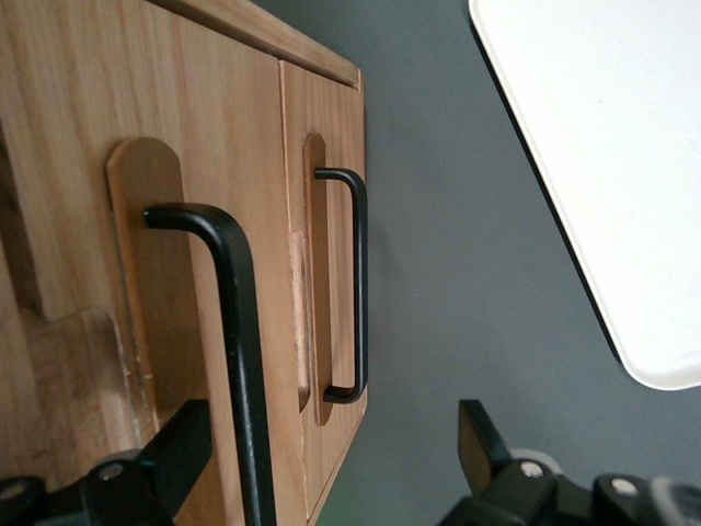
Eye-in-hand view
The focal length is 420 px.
Say the depth of the spot at (225, 422). Use meters. Leave out the unit.
0.18
Say the depth of the spot at (517, 292). Use meters. Leave out the unit.
0.39
Say the depth of the spot at (190, 92). Use meters. Leave out the unit.
0.16
Say the depth of the spot at (678, 76). Use meters. Leave out the unit.
0.31
Say the depth of the spot at (18, 174). Use meters. Leave out the unit.
0.10
Say the depth of the spot at (180, 221). Use meters. Leave out the unit.
0.13
In this photo, does the spot at (685, 162) lie less than 0.1 m from the point the shot was taken from? Return a boolean.
False
